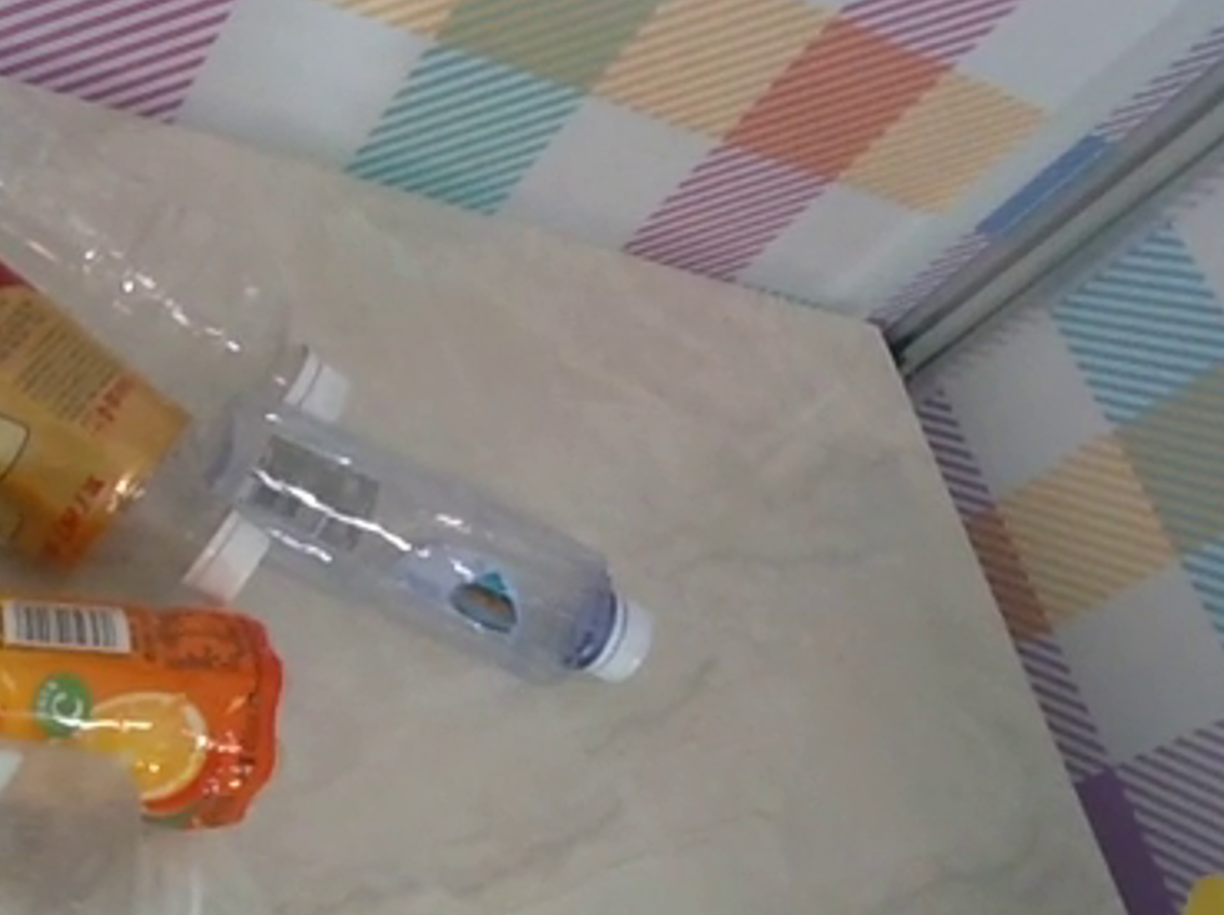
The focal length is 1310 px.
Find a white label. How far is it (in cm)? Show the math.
Location: (71, 628)
Endpoints: (4, 623), (126, 629)
Span in the image = sqrt((126 - 4)**2 + (629 - 623)**2) = 122 px
True span ~ 3.2 cm
Distance = focal length * true span / span in the image = 1310 * 3.2 / 122 = 34.4 cm
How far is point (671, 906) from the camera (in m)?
0.491
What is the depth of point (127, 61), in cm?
54.8
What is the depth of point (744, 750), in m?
0.558
